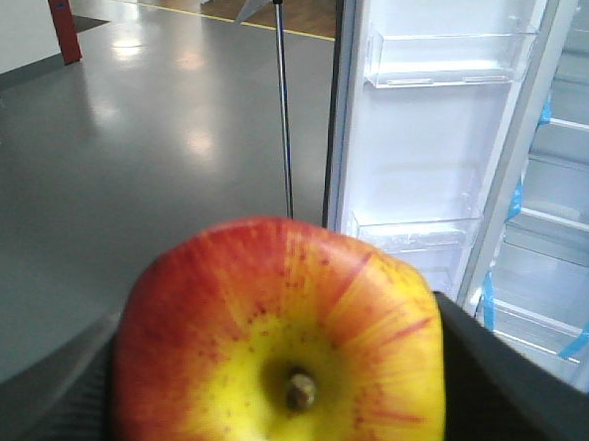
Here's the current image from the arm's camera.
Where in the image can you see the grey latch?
No grey latch in view, so I can't say.
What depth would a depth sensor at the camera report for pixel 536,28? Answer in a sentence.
I'd estimate 34.3 inches.
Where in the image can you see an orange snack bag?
I can't answer that: there isn't an orange snack bag in the photo.
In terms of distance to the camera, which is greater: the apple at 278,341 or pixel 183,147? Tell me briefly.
Looks like pixel 183,147.
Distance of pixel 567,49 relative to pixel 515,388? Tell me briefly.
roughly 59.8 inches
